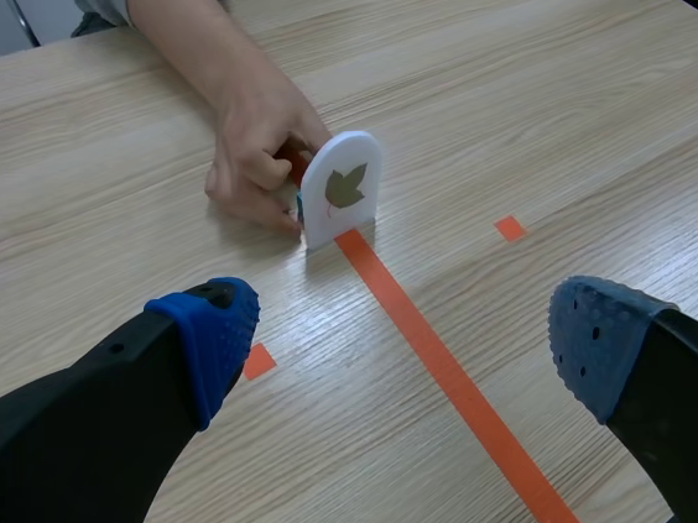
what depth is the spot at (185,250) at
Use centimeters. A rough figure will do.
36

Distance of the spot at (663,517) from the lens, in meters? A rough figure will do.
0.27

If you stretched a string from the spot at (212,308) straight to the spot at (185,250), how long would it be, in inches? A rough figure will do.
11

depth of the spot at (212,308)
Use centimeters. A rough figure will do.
10

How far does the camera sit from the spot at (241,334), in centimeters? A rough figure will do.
11

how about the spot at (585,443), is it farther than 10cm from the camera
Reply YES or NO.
YES.

